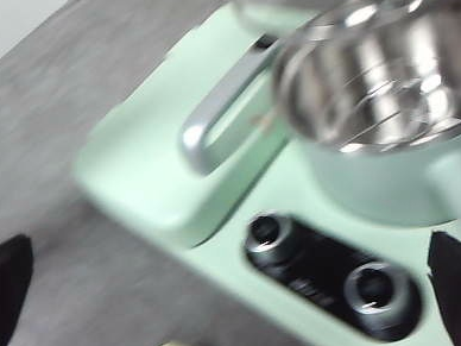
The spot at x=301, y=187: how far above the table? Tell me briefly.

It's 5.6 cm up.

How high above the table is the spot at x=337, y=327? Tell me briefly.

It's 5.5 cm up.

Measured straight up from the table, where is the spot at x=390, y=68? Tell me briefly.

Its height is 11.9 cm.

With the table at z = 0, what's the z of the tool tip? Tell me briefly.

The drop is 27.7 cm.

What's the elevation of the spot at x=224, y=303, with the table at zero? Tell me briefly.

Its height is 0.0 cm.

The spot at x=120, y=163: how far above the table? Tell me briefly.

Its height is 8.8 cm.

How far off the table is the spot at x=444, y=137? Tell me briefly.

It's 13.6 cm up.

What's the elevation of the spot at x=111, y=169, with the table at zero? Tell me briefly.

It's 8.6 cm up.

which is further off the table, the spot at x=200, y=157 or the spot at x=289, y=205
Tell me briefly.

It's the spot at x=200, y=157.

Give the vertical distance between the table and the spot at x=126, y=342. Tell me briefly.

Its height is 0.0 cm.

